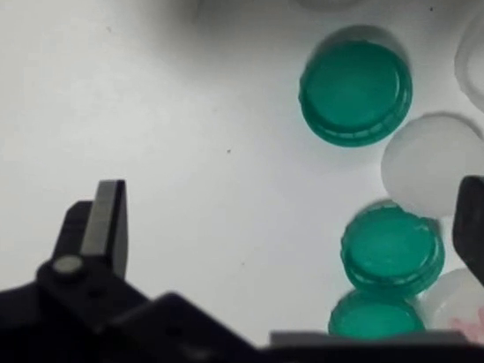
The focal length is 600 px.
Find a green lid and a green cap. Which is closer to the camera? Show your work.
Green lid: pixel (357, 76), depth: about 22.5 cm
Green cap: pixel (369, 317), depth: about 26.1 cm
Comparison: 22.5 < 26.1
Closer to the camera: green lid
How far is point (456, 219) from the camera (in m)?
0.16
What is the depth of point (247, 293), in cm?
26.7
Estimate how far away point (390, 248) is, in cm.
25.0
